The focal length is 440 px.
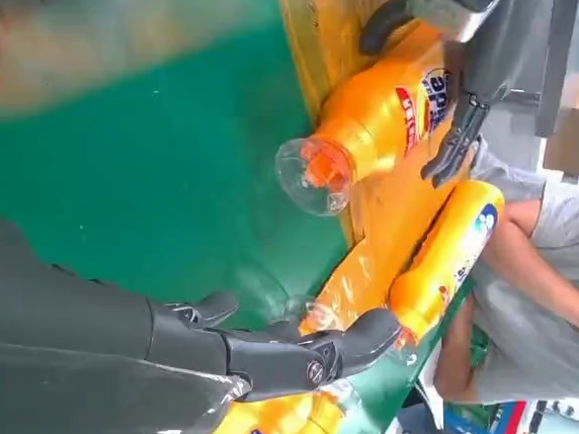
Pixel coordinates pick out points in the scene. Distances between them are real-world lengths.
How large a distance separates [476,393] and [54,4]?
0.952 meters

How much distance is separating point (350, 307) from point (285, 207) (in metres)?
0.176

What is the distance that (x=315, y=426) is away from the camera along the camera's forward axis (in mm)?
411

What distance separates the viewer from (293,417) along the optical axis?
0.338 meters

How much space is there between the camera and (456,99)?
1.268 ft

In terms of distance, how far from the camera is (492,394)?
0.865 meters

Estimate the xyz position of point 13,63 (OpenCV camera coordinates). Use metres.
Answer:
(-0.122, -0.068, 0.192)

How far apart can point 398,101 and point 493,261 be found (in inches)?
21.41

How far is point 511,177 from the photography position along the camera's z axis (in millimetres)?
845

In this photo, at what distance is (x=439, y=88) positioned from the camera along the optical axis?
368 mm

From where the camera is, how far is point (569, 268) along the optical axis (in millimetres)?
754

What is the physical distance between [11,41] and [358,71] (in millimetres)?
283

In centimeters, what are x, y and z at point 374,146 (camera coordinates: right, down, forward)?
(6.3, -5.3, 32.9)

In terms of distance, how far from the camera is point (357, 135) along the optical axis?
1.046ft

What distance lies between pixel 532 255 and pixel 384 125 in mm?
549

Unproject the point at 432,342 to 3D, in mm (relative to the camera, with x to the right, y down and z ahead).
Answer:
(261, 230, 798)

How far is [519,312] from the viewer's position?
79.5 cm
